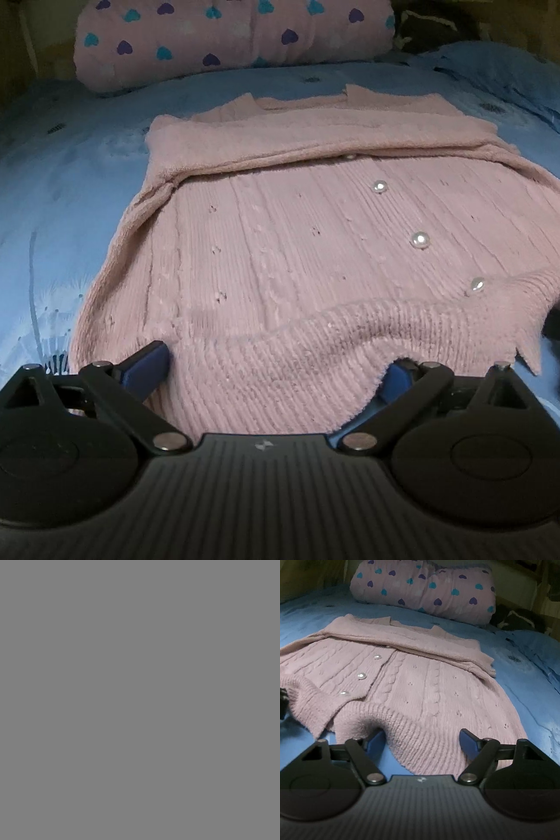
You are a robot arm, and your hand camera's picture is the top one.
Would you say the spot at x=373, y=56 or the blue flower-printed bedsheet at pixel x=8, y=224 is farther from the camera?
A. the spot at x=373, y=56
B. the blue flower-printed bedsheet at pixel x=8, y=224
A.
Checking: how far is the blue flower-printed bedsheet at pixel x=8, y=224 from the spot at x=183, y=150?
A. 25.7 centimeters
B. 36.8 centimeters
A.
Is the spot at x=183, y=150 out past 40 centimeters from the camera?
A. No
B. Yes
A.
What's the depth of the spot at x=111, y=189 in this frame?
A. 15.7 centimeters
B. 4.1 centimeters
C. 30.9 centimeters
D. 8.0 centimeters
C.
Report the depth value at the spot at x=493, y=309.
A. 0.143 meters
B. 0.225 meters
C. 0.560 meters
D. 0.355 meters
A.
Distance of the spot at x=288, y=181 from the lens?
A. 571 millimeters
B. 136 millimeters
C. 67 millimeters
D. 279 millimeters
D.
